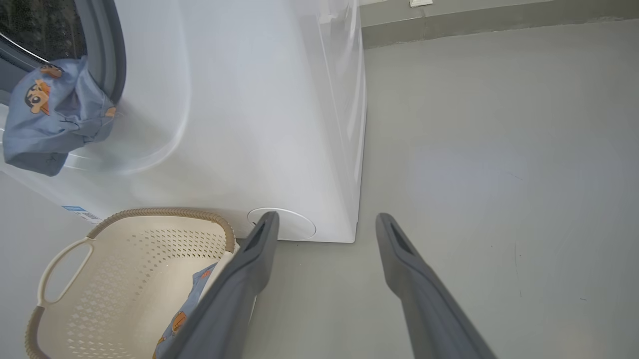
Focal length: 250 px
Q1. Which one is more in the foreground, the spot at (264, 339) or the spot at (431, 70)? Answer in a sentence.
A1. In the depth comparison of the spot at (264, 339) and the spot at (431, 70), the closer one is the spot at (264, 339).

Q2. From where the camera is, is the spot at (243, 184) the more distant one compared to the spot at (67, 182)? True or false?
A2. False

Q3. Where along the depth axis is the spot at (553, 44), counting from the camera in centimeters? Answer in a sentence.
A3. The camera sees the spot at (553, 44) at a depth of 60.3 centimetres.

Q4. Does the camera see the spot at (337, 28) from a shorter distance than the spot at (476, 238)? True or false?
A4. True

